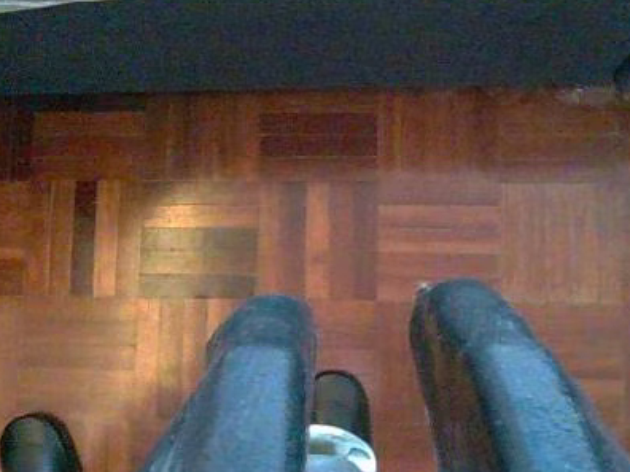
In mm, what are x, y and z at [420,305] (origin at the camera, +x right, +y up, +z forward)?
(16, -11, 100)

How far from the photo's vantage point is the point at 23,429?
0.66m

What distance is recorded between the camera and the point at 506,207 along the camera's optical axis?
0.69 m

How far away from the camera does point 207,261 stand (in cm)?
70.8

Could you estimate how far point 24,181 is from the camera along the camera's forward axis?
2.422 ft

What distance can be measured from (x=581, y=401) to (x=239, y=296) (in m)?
0.65

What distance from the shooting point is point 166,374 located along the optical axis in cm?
68.8

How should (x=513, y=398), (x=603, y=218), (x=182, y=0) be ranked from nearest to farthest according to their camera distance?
(x=513, y=398)
(x=182, y=0)
(x=603, y=218)

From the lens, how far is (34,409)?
69.4 cm

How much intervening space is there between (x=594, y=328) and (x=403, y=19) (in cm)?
37.7

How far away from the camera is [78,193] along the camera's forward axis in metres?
0.73

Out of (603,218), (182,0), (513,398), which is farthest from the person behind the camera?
(603,218)

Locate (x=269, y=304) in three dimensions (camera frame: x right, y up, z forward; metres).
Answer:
(-0.006, -0.009, 0.088)

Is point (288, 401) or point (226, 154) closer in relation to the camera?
point (288, 401)

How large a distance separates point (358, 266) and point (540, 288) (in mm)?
195

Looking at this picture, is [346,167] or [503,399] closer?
[503,399]

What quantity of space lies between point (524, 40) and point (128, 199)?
0.44 meters

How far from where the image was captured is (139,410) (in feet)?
2.24

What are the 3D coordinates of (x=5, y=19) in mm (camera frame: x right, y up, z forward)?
(-253, 176, 550)

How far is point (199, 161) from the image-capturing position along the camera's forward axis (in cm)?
72.4

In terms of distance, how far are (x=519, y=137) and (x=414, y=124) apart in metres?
0.12

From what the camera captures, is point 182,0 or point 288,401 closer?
point 288,401
